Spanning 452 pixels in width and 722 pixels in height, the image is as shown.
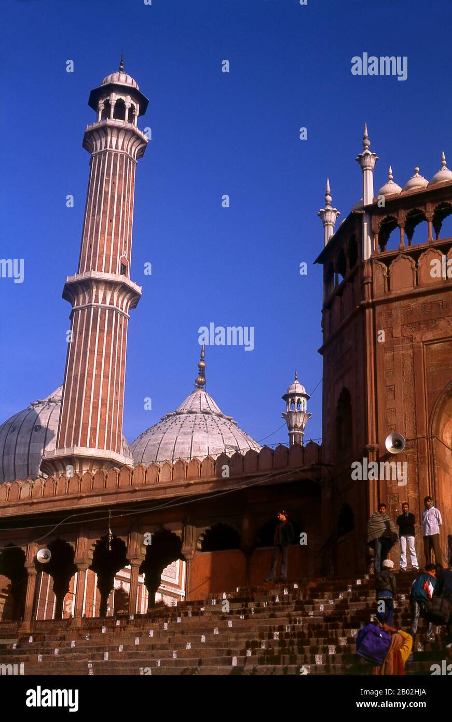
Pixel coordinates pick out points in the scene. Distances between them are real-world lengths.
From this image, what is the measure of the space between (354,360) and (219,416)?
2913 centimetres

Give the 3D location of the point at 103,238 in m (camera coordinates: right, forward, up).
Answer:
(-4.80, 38.03, 4.81)

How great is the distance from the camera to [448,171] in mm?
19719

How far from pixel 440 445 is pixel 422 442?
1.22 ft

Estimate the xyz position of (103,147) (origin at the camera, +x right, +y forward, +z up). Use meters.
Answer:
(-5.02, 39.56, 8.71)

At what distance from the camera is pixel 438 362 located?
18.3 metres

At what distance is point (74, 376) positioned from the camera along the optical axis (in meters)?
36.8

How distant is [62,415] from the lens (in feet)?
120

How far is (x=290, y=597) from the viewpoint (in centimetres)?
1528

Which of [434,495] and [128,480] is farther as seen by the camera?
[128,480]

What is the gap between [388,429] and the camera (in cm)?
1816

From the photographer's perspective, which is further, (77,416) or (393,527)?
(77,416)

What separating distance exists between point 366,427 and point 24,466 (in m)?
28.8

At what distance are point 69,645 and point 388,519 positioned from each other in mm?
5695

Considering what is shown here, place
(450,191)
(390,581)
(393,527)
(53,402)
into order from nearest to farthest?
(390,581)
(393,527)
(450,191)
(53,402)

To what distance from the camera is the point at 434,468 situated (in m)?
17.5

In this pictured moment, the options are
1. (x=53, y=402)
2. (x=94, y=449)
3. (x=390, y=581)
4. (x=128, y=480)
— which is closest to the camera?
(x=390, y=581)

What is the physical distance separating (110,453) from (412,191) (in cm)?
1896

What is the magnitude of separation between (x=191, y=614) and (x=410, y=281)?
780cm

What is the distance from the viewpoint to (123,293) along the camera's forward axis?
37906 mm

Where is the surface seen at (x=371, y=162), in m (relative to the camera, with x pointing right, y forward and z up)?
(3.11, 20.72, 4.23)

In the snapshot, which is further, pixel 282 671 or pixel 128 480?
pixel 128 480

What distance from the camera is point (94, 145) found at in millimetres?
39875
